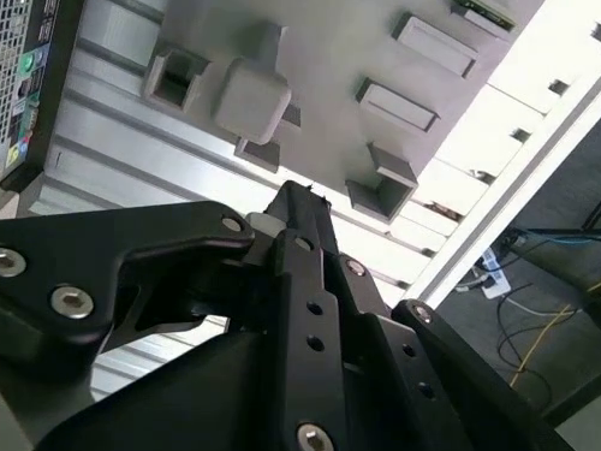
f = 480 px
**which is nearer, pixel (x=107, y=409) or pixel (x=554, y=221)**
Pixel (x=107, y=409)

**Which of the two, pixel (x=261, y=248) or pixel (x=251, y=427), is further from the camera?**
Pixel (x=261, y=248)

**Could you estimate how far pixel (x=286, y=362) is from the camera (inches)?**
3.1 in

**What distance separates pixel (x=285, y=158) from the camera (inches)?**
14.5 in

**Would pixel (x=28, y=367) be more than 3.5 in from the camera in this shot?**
No

